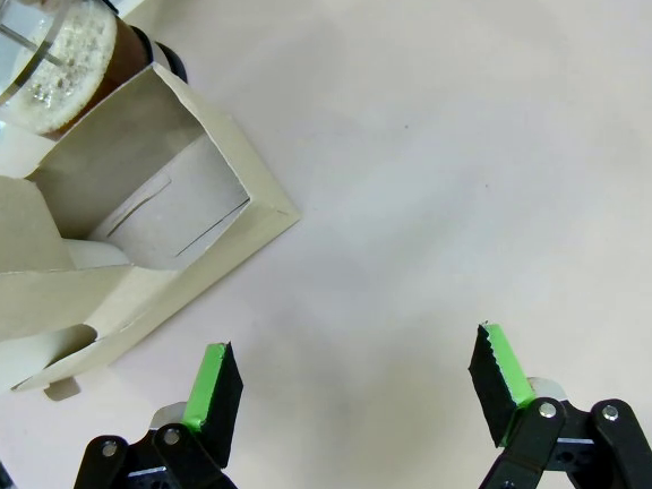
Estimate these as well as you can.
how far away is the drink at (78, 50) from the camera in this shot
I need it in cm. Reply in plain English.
The estimated depth of the drink at (78, 50) from the camera is 16.1 cm.
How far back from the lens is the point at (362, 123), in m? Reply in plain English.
The point at (362, 123) sits 0.245 m from the camera.
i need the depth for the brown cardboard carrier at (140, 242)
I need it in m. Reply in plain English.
The distance from the camera to the brown cardboard carrier at (140, 242) is 0.262 m.
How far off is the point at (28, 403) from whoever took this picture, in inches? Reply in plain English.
The point at (28, 403) sits 10.7 in from the camera.
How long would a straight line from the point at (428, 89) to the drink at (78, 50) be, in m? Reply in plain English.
distance from the point at (428, 89) to the drink at (78, 50) is roughly 0.202 m
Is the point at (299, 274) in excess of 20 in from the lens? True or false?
false
